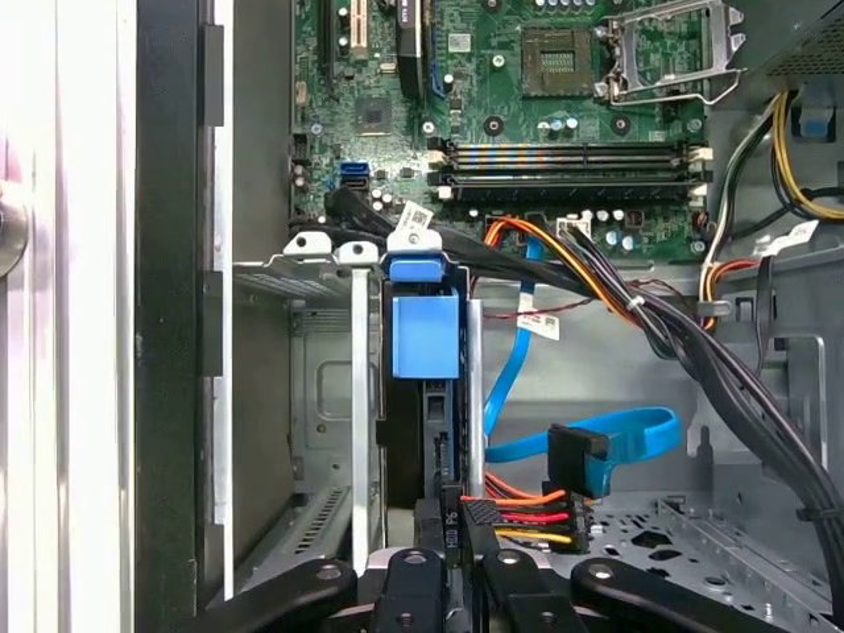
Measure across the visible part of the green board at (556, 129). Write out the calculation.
True span ≈ 24.1 cm
Edge pixels: (295, 126), (704, 131)
Span in pixels = sqrt((704 - 295)^2 + (131 - 126)^2) = 409 px
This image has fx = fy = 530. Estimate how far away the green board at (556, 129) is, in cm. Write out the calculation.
Depth = focal length * true span / span in pixels = 530 * 24.1 / 409 = 31.2 cm
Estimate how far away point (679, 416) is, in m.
0.32
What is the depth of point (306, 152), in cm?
30.3
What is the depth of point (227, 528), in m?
0.16
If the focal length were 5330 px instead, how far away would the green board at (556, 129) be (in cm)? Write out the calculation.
Depth = focal length * true span / span in pixels = 5330 * 24.1 / 409 = 314.1 cm
